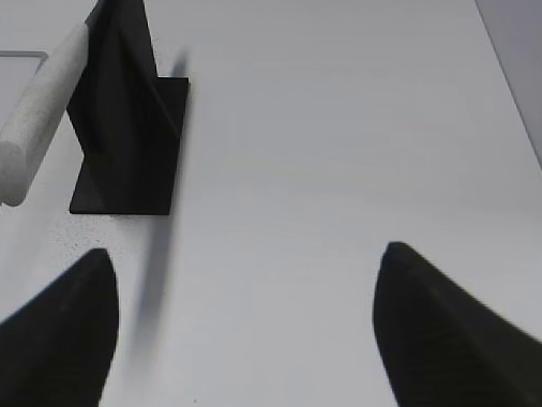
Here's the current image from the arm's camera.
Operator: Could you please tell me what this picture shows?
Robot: The picture shows a black stand with a flat base and a pale, rounded bar-like object beside it on a plain white surface, with two dark, blurry gripper fingers at the bottom.
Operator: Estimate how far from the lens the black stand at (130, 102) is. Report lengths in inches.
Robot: 15.3 inches
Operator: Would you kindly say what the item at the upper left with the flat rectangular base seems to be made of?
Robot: It seems to be made of a rigid material such as painted metal or plastic.
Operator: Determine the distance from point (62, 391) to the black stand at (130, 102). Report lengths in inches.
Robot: 13.1 inches
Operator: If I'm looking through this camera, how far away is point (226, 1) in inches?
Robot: 22.4 inches
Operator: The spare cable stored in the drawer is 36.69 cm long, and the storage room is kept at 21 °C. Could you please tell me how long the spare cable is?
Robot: 36.69 cm
